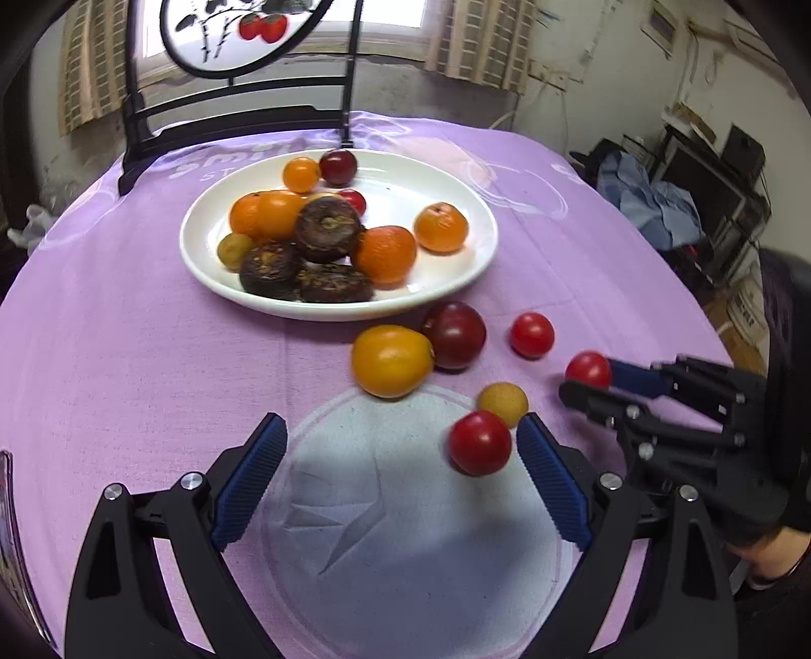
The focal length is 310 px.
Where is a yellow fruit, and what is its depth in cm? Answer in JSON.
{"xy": [393, 358], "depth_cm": 14.8}
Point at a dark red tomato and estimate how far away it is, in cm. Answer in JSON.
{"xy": [454, 328], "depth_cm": 16.6}
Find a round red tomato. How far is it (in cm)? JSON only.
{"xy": [533, 332], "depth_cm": 18.8}
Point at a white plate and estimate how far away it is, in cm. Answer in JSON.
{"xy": [398, 186], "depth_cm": 30.9}
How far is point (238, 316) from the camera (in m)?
0.183
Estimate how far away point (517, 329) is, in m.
0.192
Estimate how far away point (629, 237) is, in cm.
35.9
